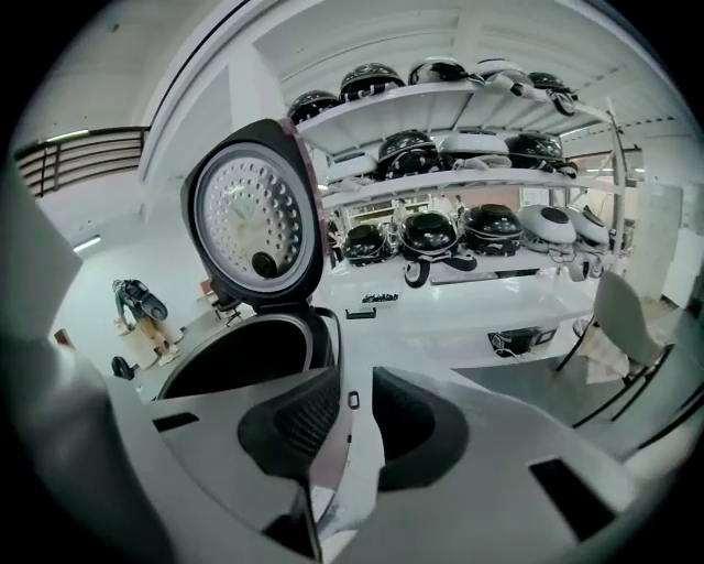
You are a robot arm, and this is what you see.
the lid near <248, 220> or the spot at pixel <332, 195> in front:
the lid near <248, 220>
